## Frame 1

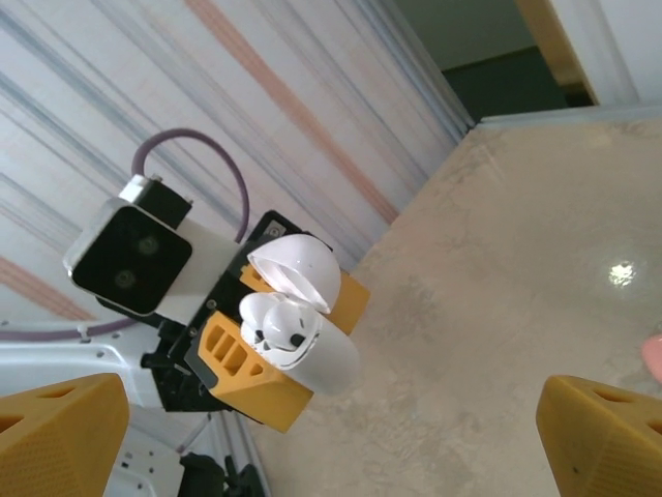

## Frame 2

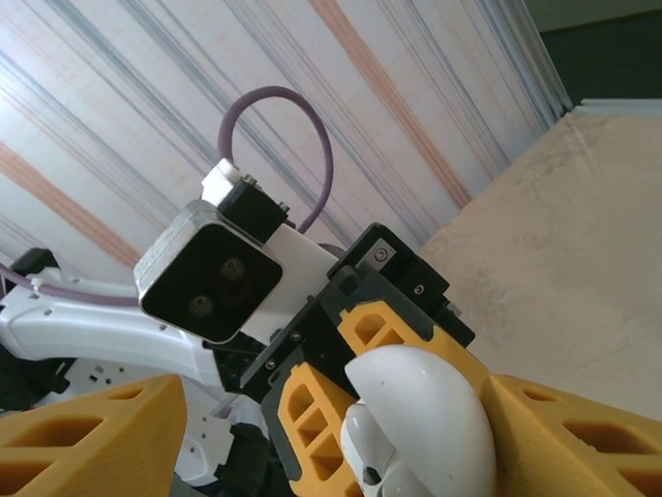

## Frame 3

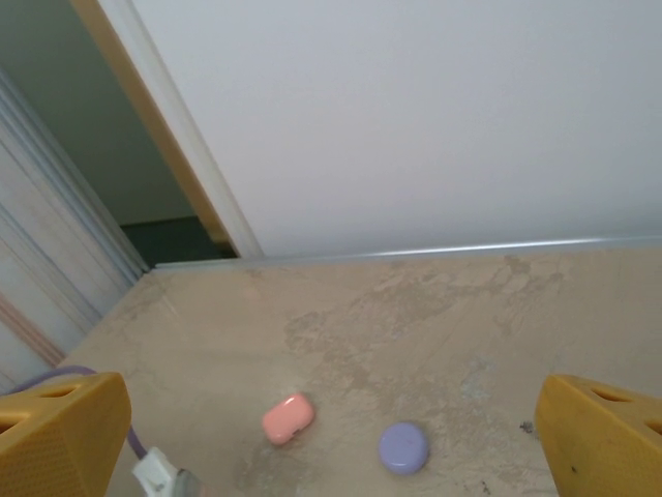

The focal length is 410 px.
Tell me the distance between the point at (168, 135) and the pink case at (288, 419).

A straight line from the point at (168, 135) to the pink case at (288, 419) would be 594 mm long.

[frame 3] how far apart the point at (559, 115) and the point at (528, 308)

The distance of the point at (559, 115) from the point at (528, 308) is about 264 mm.

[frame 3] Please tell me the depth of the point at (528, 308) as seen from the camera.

The point at (528, 308) is at a depth of 504 mm.

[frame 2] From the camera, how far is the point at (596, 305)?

The point at (596, 305) sits 453 mm from the camera.

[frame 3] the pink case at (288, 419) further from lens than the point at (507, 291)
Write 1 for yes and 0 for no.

0

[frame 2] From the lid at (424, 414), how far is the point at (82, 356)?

The real-world distance between the lid at (424, 414) and the point at (82, 356) is approximately 326 mm.

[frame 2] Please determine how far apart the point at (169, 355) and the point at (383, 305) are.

distance from the point at (169, 355) to the point at (383, 305) is roughly 218 mm

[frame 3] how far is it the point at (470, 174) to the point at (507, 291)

The point at (470, 174) and the point at (507, 291) sit about 202 mm from each other.

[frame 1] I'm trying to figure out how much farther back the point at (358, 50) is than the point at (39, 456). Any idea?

Along the optical axis, the point at (358, 50) is offset behind the point at (39, 456) by 709 mm.

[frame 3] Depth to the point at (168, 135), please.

The picture puts the point at (168, 135) at a depth of 794 mm.

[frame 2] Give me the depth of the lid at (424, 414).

The picture puts the lid at (424, 414) at a depth of 85 mm.

